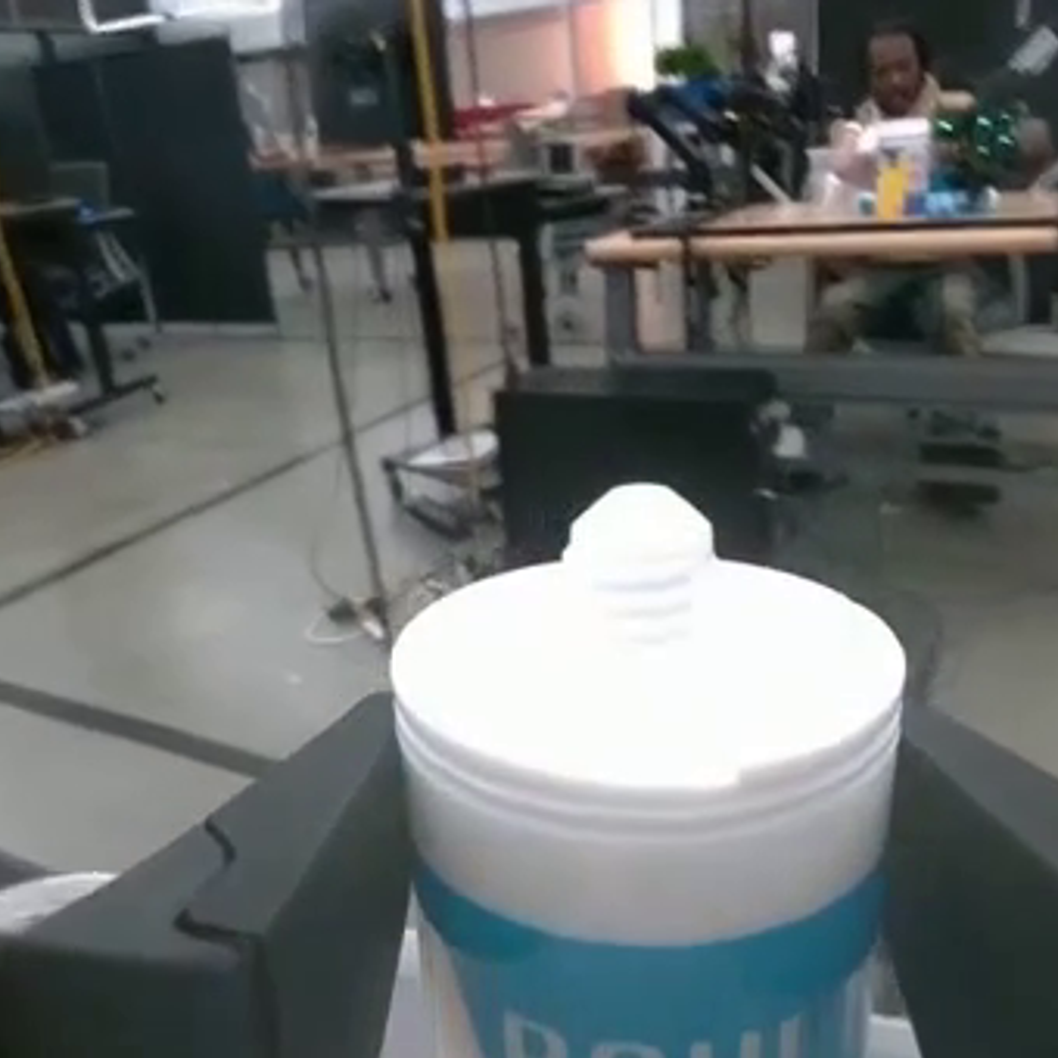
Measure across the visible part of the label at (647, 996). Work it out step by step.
True span: about 3.7 cm
Edge pixels: (460, 994), (871, 999)
Span in the image = sqrt((871 - 460)^2 + (999 - 994)^2) = 411 px
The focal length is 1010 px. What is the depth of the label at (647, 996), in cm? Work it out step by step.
Depth = focal length * true span / span in the image = 1010 * 3.7 / 411 = 9.1 cm
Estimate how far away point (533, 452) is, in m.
2.274
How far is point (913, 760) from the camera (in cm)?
8.7
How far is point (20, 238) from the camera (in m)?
4.270
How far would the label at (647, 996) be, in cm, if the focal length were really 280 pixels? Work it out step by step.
Depth = focal length * true span / span in the image = 280 * 3.7 / 411 = 2.5 cm
